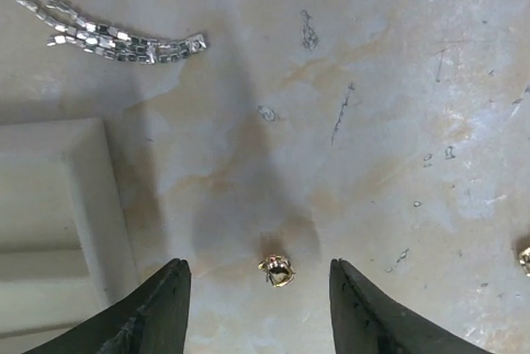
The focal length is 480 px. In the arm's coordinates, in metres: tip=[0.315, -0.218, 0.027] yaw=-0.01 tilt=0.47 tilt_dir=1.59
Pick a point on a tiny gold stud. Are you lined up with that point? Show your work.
Tiny gold stud: at (277, 272)
Where the gripper would land: (258, 251)
Offset right in the image: about 0.007 m
Offset up in the image: about -0.008 m
Image right, in the arm's axes = (cos(yaw), sin(yaw)) = (cos(-0.01), sin(-0.01)) = (1.000, -0.010)
Image up, in the arm's axes = (-sin(yaw), cos(yaw)) = (0.010, 1.000)
Move = offset right * image right + offset up * image up = 0.007 * (1.000, -0.010) + (-0.008) * (0.010, 1.000) = (0.007, -0.008) m
Goal = tip + move = (0.315, -0.218) + (0.007, -0.008) = (0.322, -0.226) m
Distance to move = sqrt(0.007^2 + (-0.008)^2) = 0.011 m
Lined up (within 0.02 m)? 0.011 < 0.02, so yes
